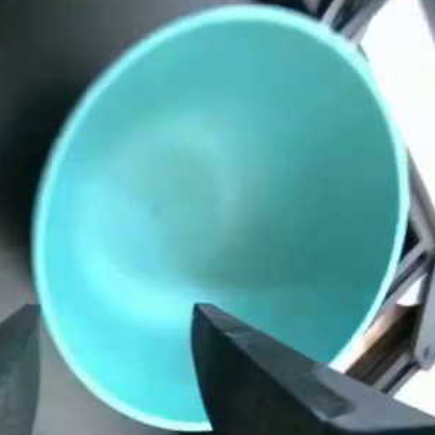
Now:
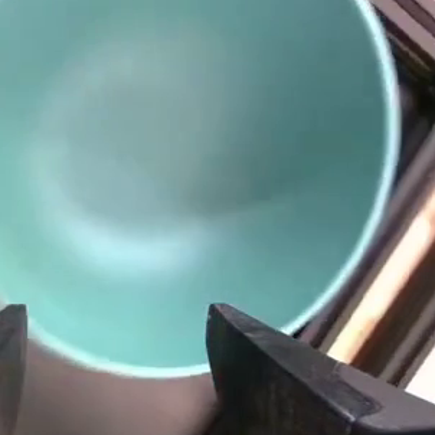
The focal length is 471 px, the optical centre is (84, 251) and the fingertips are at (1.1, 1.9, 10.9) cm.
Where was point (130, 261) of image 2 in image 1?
[137, 305]
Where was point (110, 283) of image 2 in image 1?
[120, 321]
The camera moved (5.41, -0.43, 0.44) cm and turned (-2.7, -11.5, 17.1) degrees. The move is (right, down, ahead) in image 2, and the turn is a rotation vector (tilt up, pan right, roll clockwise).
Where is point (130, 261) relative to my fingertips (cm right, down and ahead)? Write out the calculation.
Same point in image 1: (137, 305)
Lens distortion: small
Corrected for the turn = (137, 305) rotated by (2.7, 11.5, -17.1) degrees = (246, 252)
Disparity in x = 246 − 130 = 116 px
Pixels from centre = 246 − 84 = 162 px
Depth = (focal length × move right − pixels from centre × move ahead) / disparity = (471 × 5.41 − 162 × 0.44) / 116 = (2548.11 − 71.28) / 116 = 2476.83 / 116 = 21.4 cm
Right of the camera = (x − centre x) × depth / focal length = (130 − 84) × 21.4 / 471 = 2.1 cm
Down from the camera = (y − centre y) × depth / focal length = (261 − 251) × 21.4 / 471 = 0.5 cm
From the fingertips = (right, down, depth) − fingertips = (2.1, 0.5, 21.4) − (1.1, 1.9, 10.9) = (1.0, -1.4, 10.5) cm
Would the fingertips close on that exact spot? no
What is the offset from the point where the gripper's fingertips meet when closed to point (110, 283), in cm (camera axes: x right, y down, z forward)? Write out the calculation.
Same point in image 1: (120, 321)
Lens distortion: small
Corrected for the turn = (120, 321) rotated by (2.7, 11.5, -17.1) degrees = (233, 273)
Disparity in x = 233 − 110 = 123 px
Pixels from centre = 233 − 84 = 149 px
Depth = (focal length × move right − pixels from centre × move ahead) / disparity = (471 × 5.41 − 149 × 0.44) / 123 = (2548.11 − 65.56) / 123 = 2482.55 / 123 = 20.2 cm
Right of the camera = (x − centre x) × depth / focal length = (110 − 84) × 20.2 / 471 = 1.1 cm
Down from the camera = (y − centre y) × depth / focal length = (283 − 251) × 20.2 / 471 = 1.4 cm
From the fingertips = (right, down, depth) − fingertips = (1.1, 1.4, 20.2) − (1.1, 1.9, 10.9) = (0.0, -0.5, 9.3) cm
Would the fingertips close on that exact spot? no
